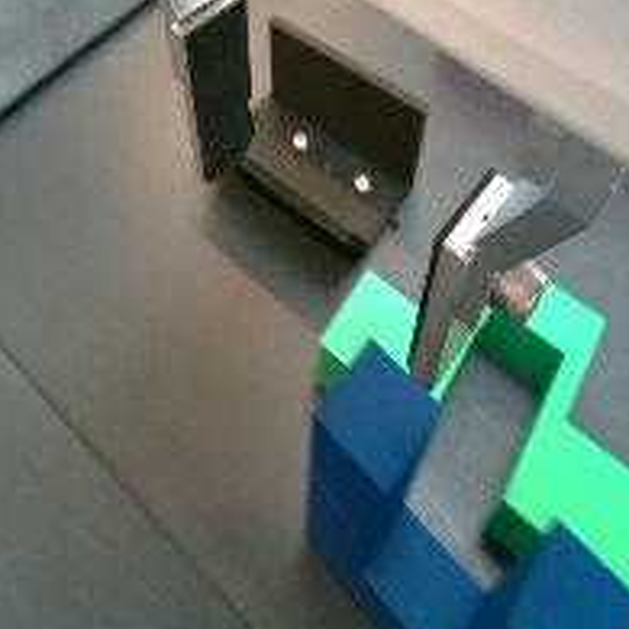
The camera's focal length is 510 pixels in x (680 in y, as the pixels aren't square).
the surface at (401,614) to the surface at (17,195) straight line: 31 centimeters
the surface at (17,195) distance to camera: 33 centimeters
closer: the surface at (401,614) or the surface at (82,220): The surface at (401,614)
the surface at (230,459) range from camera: 26 centimeters
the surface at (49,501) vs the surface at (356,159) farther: The surface at (356,159)
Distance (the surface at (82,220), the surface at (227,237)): 10 centimeters
